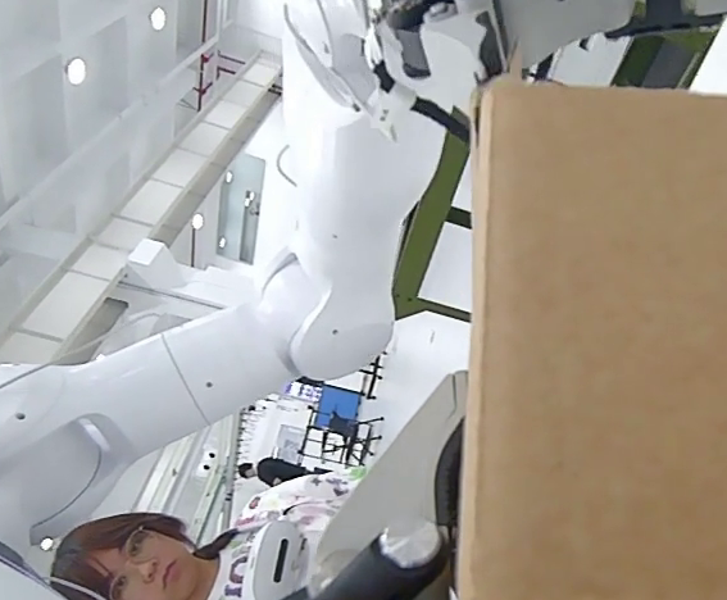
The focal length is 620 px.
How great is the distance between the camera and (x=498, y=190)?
8.6 centimetres

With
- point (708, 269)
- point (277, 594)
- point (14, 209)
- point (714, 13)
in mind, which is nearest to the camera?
point (708, 269)

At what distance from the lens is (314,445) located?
5.126 m

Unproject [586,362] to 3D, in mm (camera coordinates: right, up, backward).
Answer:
(25, -6, -65)

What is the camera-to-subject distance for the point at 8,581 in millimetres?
411

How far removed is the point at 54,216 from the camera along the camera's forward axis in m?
5.798

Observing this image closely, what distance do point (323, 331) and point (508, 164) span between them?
0.432 m

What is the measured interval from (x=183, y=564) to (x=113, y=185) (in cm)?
581.8

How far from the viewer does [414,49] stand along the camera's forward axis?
0.659 ft

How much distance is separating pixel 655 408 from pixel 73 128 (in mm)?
6382

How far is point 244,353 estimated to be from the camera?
0.539 m

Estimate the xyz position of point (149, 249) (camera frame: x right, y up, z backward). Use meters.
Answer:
(-1.806, 0.441, -5.843)

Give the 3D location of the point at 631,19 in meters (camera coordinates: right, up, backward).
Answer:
(0.095, 0.103, -0.211)

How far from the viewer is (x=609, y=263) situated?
7.5 cm

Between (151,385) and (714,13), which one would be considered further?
(151,385)

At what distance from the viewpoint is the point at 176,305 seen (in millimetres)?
5882

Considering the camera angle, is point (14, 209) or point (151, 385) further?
point (14, 209)

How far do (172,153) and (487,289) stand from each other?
7.014m

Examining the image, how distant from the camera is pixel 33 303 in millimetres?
5633

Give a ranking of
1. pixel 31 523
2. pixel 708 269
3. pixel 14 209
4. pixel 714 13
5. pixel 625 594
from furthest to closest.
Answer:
pixel 14 209 > pixel 31 523 > pixel 714 13 > pixel 708 269 > pixel 625 594

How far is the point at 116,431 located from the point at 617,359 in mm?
537

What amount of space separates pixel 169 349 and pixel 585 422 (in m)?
0.521

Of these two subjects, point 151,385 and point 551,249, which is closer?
point 551,249
